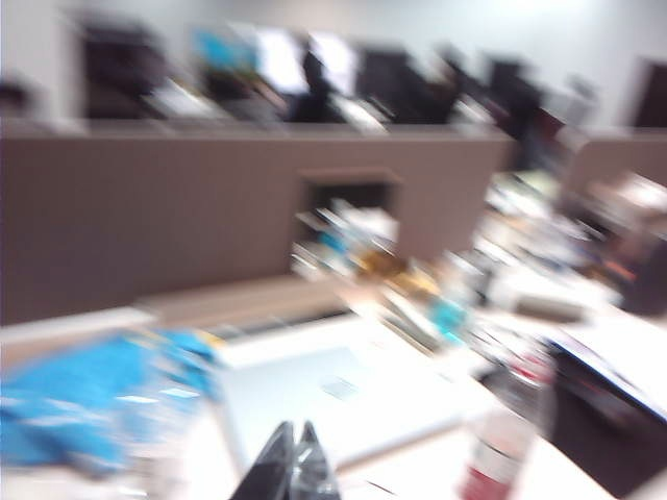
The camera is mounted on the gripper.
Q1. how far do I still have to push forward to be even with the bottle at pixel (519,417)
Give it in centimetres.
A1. 25.2 centimetres.

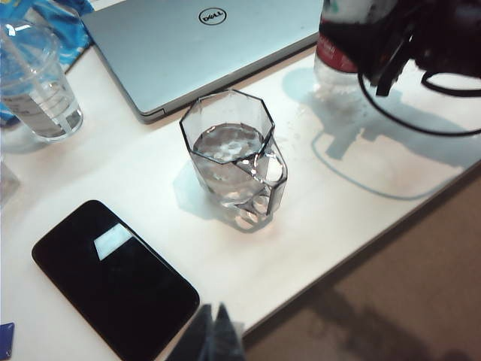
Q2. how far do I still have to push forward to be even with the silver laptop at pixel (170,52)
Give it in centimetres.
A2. 42.1 centimetres.

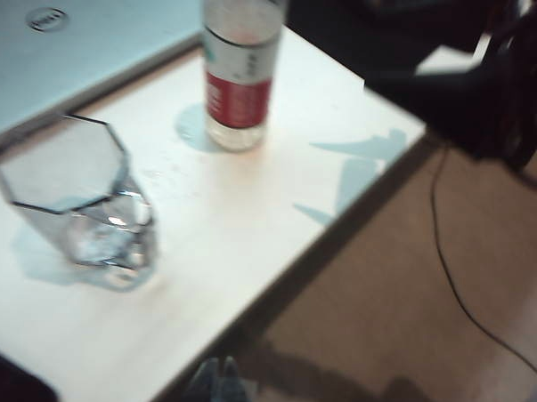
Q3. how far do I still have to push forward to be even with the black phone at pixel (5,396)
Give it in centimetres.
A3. 11.2 centimetres.

